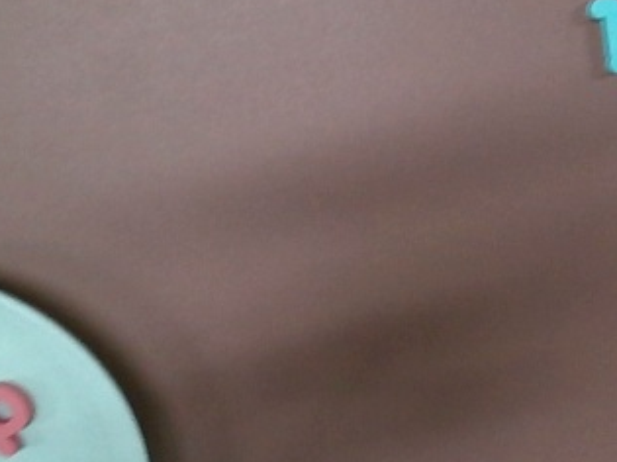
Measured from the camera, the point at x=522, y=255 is 13.7 in away.
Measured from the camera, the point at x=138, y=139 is 13.4 in away.
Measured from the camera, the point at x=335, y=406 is 14.3 in away.
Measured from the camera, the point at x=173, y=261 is 13.8 in away.
